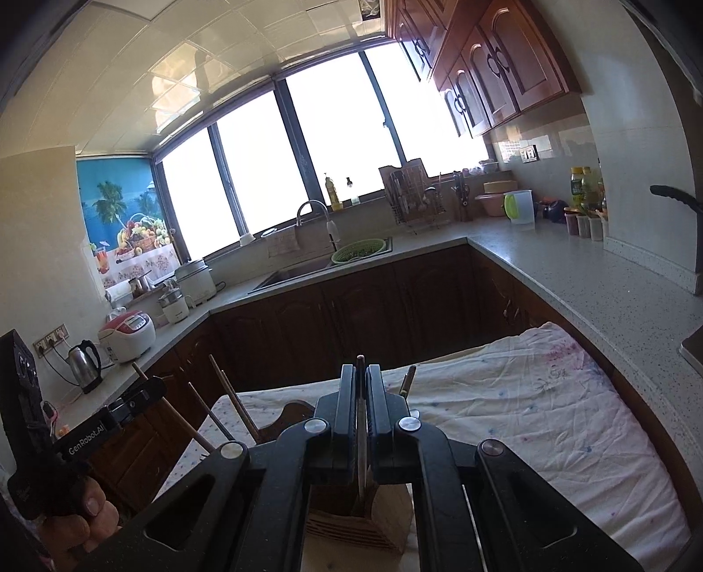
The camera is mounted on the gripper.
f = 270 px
For this image, determine the depth of the spot at pixel (x=359, y=170).
A: 0.53 meters
B: 0.96 meters
C: 1.75 meters
C
For this image, determine the depth of the spot at pixel (x=438, y=331).
A: 0.63 meters
B: 1.32 meters
C: 0.30 meters
B
For this image, determine the depth of the spot at pixel (x=277, y=104).
A: 8.69 meters
B: 4.95 meters
C: 2.82 meters
D: 1.61 meters
D
For this image, determine the depth of the spot at pixel (x=157, y=223).
A: 4.92 meters
B: 8.07 meters
C: 1.83 meters
D: 3.00 meters
C
